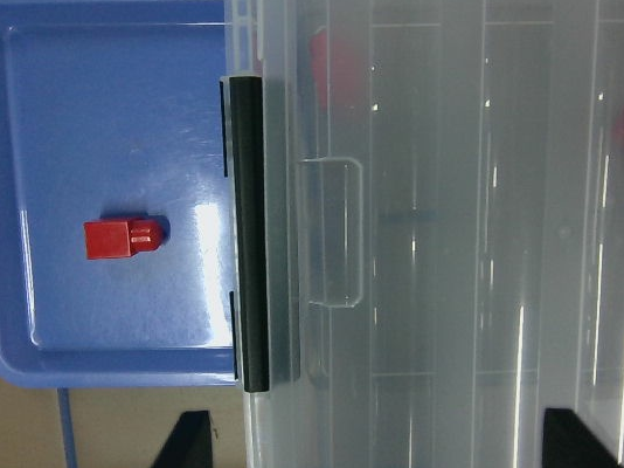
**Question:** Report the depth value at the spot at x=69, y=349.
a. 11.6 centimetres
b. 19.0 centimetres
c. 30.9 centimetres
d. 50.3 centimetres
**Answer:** d

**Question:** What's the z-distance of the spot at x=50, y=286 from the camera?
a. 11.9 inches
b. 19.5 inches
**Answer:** b

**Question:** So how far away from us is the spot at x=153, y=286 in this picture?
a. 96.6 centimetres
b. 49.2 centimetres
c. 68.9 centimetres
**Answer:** b

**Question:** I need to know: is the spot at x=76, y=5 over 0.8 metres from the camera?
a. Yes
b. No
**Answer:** b

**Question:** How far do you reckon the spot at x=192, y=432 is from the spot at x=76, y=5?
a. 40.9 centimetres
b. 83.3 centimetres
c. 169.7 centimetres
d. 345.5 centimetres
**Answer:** a

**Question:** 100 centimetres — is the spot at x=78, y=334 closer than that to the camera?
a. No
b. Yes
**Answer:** b

